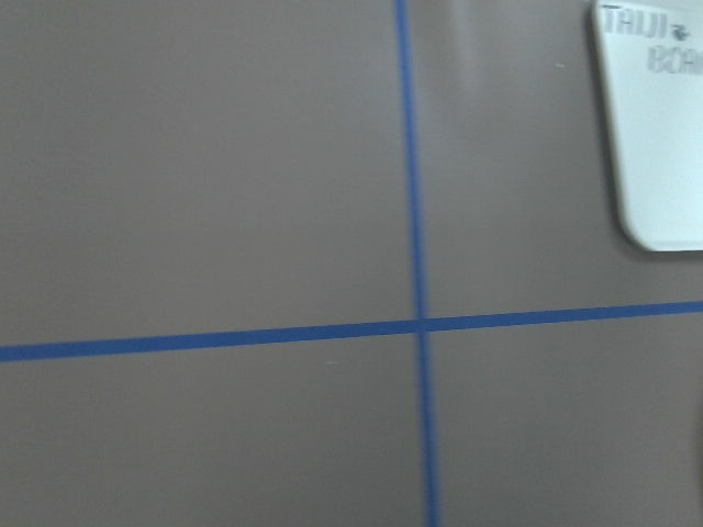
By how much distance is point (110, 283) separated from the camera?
1.075ft

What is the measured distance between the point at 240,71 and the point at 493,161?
0.723ft

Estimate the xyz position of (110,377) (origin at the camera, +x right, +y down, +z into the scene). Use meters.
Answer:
(-0.152, 0.070, 0.320)

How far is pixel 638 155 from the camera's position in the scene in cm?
49.7

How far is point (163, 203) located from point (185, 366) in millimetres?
110

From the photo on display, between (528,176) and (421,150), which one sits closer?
(421,150)

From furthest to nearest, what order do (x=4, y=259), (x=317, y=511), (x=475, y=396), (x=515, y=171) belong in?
(x=515, y=171)
(x=475, y=396)
(x=317, y=511)
(x=4, y=259)

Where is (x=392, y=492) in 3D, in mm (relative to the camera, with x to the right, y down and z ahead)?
(29, 164, 371)

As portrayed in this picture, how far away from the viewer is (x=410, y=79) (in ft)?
1.387

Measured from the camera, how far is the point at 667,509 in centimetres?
44.5

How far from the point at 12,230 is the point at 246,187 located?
14.7cm

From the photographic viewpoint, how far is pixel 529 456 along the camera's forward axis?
0.412m

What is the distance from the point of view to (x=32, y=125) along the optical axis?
1.065ft

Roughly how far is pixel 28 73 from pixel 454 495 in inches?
16.46

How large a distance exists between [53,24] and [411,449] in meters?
0.386

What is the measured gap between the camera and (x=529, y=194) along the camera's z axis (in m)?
0.448

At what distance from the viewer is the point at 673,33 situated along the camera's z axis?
1.758 feet

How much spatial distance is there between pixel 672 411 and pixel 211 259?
0.427m

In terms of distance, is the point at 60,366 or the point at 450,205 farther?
the point at 450,205

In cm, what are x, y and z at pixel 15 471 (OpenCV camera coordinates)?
(-19.7, 12.0, 29.7)

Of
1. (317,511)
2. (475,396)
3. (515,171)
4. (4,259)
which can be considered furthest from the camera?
(515,171)

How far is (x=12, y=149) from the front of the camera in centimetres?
31.9

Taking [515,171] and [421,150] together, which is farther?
[515,171]
